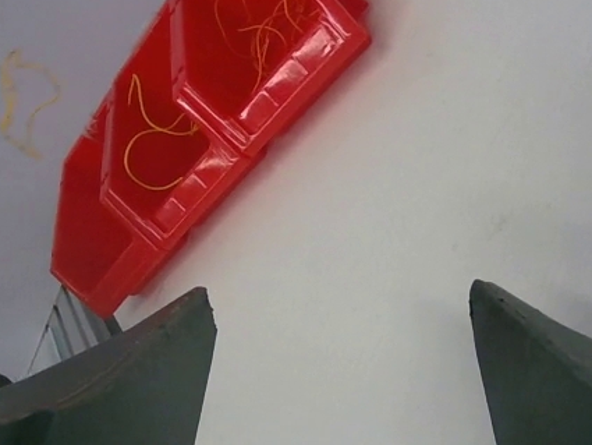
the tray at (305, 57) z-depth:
33.8 cm.
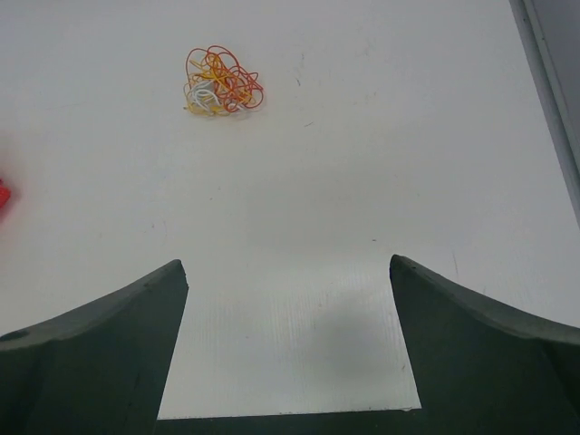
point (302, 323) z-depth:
40.0 cm.
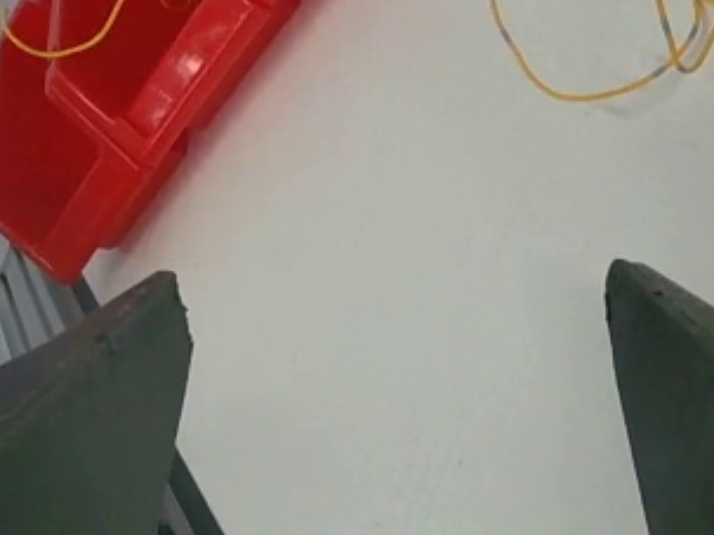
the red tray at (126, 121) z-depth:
45.3 cm.
